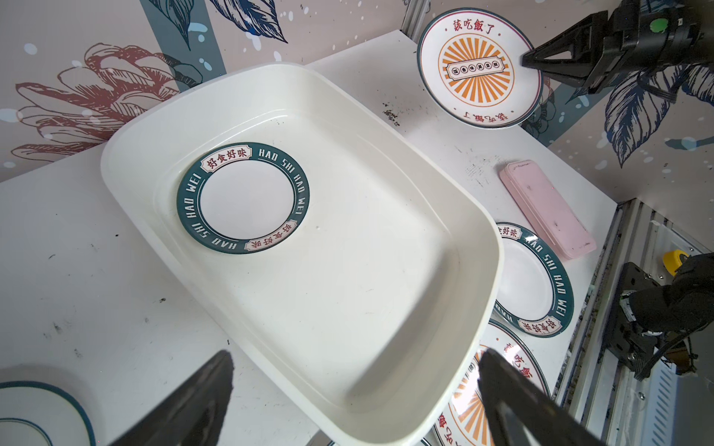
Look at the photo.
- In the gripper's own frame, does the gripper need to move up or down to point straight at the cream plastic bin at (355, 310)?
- down
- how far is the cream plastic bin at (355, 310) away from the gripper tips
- 10.2 in
